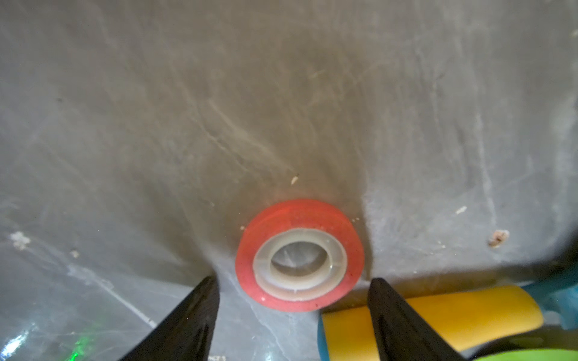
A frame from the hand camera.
- What gripper opening do I need for the red tape roll near (299, 213) (centimeters)?
- 5.3 centimeters
